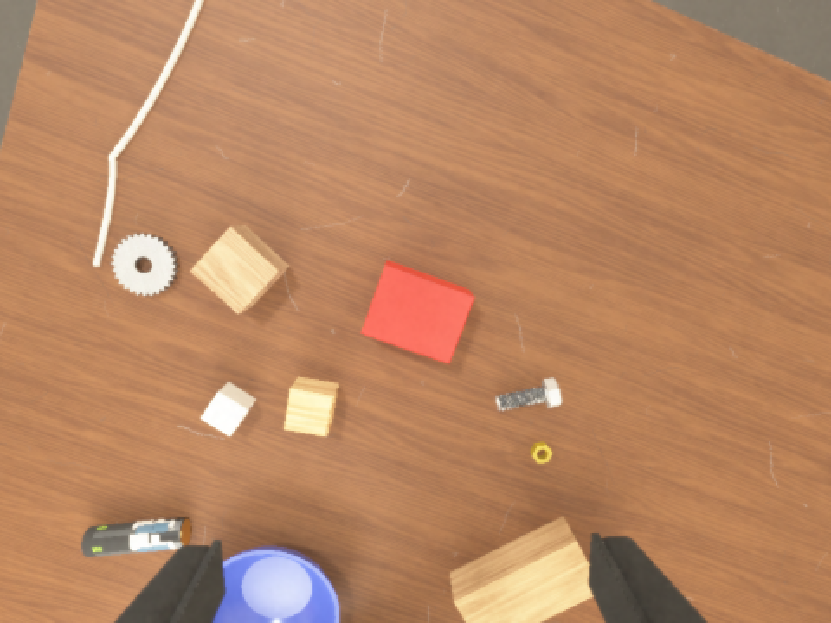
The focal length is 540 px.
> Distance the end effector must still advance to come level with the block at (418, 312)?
0.248 meters
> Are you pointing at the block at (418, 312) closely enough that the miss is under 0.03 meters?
Yes
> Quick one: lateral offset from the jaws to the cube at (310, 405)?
Left 0.063 meters
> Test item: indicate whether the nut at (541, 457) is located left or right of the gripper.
Right
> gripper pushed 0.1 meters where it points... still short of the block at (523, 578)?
Yes
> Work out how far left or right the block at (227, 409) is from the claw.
Left 0.121 meters
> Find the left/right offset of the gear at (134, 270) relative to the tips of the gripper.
Left 0.181 meters
